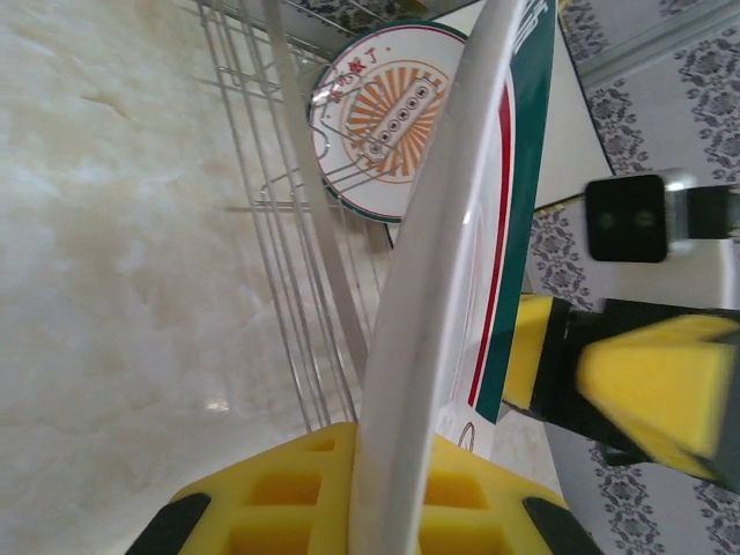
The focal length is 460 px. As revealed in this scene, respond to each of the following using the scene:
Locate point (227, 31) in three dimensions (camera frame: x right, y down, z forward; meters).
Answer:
(-0.117, -0.216, 0.390)

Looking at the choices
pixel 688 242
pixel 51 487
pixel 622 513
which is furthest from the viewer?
pixel 622 513

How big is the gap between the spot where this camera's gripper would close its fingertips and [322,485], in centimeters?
2.7

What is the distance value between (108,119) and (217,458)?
232 mm

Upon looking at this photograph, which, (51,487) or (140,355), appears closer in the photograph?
(51,487)

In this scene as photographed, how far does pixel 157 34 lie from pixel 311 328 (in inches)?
10.13

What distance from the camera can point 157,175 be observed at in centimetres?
31.2

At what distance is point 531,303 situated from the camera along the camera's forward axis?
218 millimetres

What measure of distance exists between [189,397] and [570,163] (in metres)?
0.378

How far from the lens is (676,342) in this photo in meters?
0.140

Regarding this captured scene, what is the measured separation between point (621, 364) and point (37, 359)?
0.869 feet

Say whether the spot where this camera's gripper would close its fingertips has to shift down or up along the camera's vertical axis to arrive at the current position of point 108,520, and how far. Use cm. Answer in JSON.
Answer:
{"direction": "down", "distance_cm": 9.3}

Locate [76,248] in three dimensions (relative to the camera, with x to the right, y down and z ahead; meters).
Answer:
(-0.164, -0.019, 0.260)

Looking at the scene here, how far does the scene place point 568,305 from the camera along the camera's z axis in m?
0.230

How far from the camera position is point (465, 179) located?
0.060 meters

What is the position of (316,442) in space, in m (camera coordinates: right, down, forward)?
(-0.008, 0.029, 0.083)

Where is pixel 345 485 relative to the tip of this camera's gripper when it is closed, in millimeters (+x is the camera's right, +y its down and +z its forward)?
(-3, -4, -27)

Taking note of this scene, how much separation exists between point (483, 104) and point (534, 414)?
0.655 ft

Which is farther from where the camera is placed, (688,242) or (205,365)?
(205,365)

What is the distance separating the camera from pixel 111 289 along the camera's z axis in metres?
0.269

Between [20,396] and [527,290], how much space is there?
0.725m

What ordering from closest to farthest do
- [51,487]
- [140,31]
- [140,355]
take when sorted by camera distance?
[51,487], [140,355], [140,31]

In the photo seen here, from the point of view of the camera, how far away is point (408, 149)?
0.412m

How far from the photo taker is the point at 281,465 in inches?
2.87

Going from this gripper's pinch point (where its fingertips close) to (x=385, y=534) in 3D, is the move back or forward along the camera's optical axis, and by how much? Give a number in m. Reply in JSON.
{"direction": "back", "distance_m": 0.038}

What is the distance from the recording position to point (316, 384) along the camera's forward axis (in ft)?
1.235

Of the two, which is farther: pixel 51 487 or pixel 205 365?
pixel 205 365
